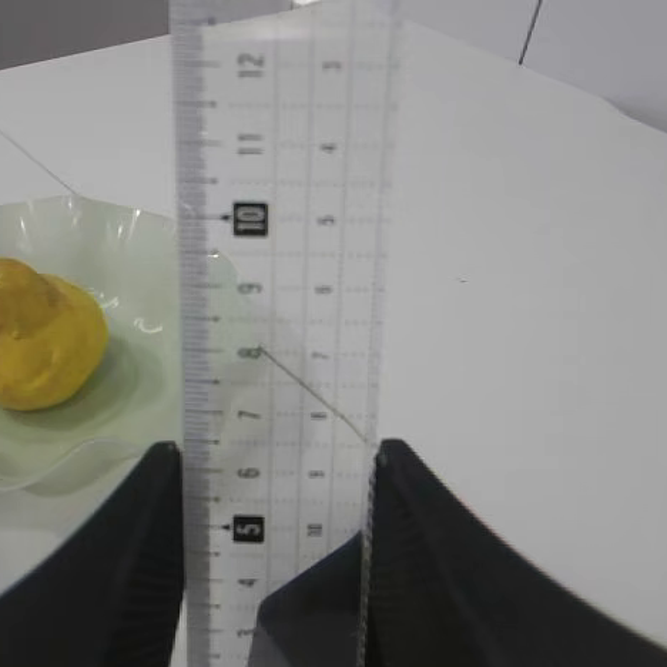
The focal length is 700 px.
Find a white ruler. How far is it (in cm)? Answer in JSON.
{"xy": [284, 96], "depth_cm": 10.3}
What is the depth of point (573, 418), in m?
0.422
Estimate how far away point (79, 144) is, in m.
0.629
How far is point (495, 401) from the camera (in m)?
0.428
